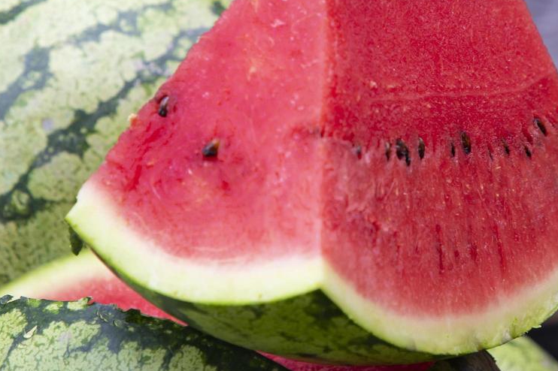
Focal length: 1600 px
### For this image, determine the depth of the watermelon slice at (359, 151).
about 51.3 cm

